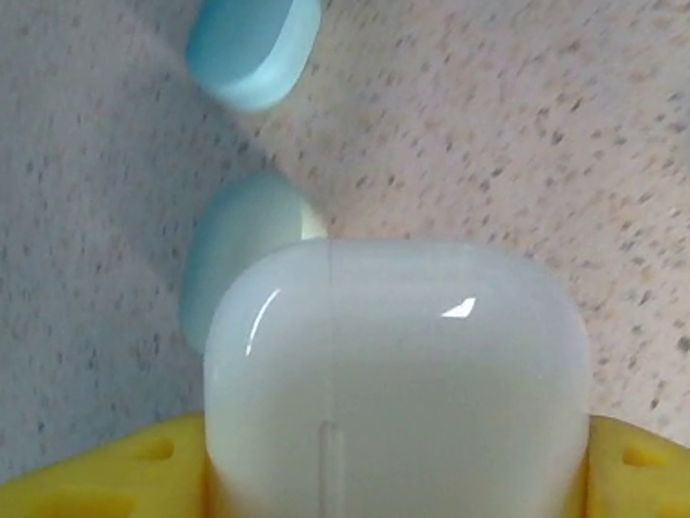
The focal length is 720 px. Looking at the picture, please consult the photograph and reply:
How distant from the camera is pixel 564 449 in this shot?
0.247ft

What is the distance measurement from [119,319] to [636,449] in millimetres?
217

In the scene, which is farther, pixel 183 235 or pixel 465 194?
pixel 183 235

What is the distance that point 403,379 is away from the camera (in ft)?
0.24

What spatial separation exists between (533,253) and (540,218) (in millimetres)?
11

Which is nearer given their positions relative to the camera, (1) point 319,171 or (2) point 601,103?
(2) point 601,103

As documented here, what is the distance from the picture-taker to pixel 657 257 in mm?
191

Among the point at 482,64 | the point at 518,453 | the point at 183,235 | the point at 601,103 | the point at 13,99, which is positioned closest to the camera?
the point at 518,453

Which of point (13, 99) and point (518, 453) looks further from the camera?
point (13, 99)

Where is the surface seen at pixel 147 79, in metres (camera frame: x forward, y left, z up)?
(0.295, 0.082, 0.074)

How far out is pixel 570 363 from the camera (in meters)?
0.07

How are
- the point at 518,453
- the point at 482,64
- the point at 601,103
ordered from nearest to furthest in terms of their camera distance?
the point at 518,453
the point at 601,103
the point at 482,64

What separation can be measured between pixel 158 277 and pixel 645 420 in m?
0.17

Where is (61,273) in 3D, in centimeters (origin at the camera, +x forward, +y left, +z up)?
(28.2, 10.9, -0.5)

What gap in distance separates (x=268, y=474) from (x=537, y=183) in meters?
0.16

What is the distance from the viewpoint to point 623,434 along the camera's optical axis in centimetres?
8.0

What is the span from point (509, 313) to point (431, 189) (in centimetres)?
15.4

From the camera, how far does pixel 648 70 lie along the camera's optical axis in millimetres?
207

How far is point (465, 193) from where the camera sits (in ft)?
0.72

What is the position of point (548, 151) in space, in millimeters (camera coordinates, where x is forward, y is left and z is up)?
(213, -62, 33)

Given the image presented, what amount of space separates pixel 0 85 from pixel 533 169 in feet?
0.83

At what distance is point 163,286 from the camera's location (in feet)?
0.85

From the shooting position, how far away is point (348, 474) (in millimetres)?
76
